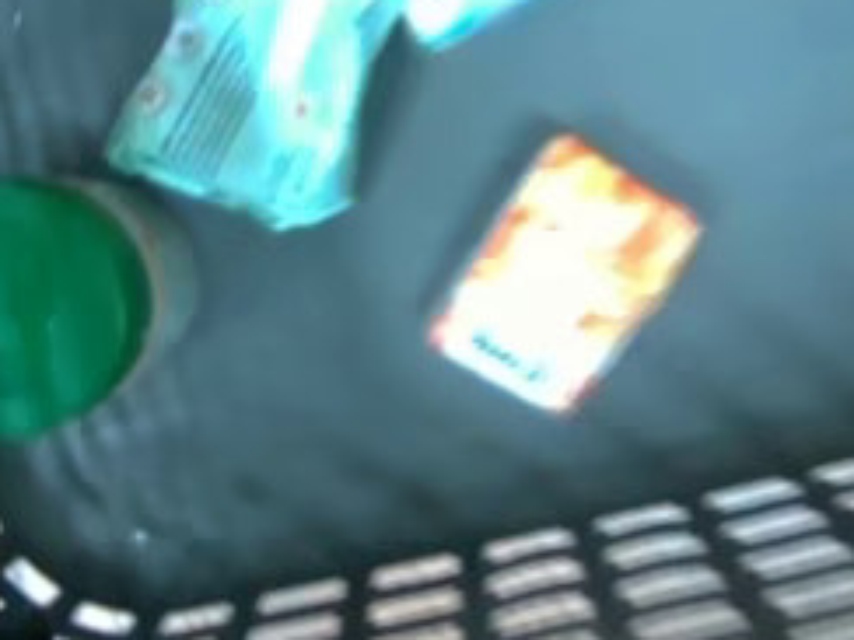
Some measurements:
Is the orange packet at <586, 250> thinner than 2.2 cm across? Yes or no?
no
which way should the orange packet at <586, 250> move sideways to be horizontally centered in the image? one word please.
left
